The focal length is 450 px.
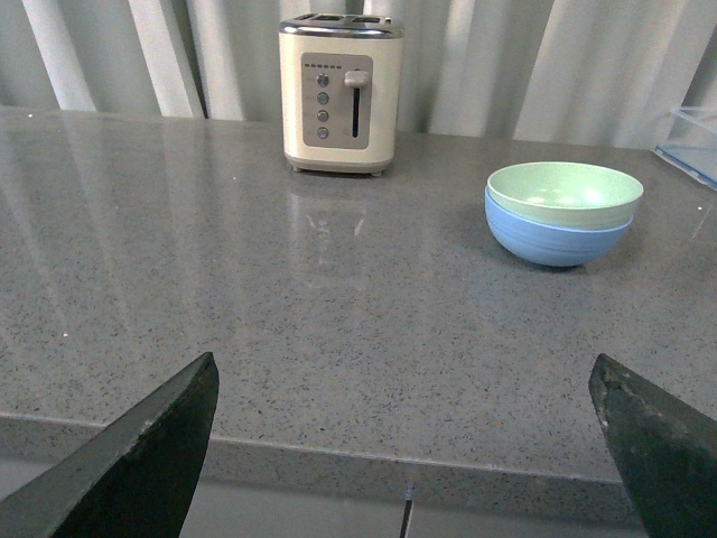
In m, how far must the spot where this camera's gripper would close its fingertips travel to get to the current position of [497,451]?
0.184

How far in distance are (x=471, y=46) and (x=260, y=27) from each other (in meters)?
0.353

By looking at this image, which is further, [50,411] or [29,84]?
[29,84]

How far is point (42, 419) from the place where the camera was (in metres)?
0.261

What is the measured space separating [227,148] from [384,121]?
288 millimetres

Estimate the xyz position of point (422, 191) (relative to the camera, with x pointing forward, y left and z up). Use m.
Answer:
(0.582, -0.084, 0.110)

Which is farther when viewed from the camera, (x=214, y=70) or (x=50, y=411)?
(x=214, y=70)

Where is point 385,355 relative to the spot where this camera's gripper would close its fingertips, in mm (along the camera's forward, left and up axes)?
(214, -11, -35)

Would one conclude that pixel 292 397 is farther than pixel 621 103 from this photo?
No

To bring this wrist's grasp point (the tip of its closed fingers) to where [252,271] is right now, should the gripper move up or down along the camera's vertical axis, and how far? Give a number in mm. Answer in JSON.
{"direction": "up", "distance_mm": 25}

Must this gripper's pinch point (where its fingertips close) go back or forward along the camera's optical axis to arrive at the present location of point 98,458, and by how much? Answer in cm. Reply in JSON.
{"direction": "back", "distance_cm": 3.5}

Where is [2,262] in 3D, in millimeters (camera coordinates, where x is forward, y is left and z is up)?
(404, 324, 12)

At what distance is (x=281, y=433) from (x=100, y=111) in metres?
0.863

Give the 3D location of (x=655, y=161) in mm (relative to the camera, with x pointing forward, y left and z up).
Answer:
(729, -490, 187)

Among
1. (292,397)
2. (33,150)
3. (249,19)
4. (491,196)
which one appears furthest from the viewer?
(249,19)

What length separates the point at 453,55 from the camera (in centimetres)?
72.1

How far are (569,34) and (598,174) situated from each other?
1.282 ft

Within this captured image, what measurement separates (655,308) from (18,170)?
2.506 ft

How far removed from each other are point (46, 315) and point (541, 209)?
404 millimetres

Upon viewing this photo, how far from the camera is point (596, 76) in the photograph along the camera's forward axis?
2.410 feet

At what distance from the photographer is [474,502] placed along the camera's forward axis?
0.254 m

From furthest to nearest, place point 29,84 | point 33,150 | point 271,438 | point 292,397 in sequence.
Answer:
1. point 29,84
2. point 33,150
3. point 292,397
4. point 271,438

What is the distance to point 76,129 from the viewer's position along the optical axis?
77.7 cm

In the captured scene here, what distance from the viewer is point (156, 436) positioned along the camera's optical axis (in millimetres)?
73

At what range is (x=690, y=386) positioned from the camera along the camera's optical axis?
300 millimetres

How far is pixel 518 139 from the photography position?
79.8 centimetres

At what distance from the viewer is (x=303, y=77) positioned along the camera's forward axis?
523 mm
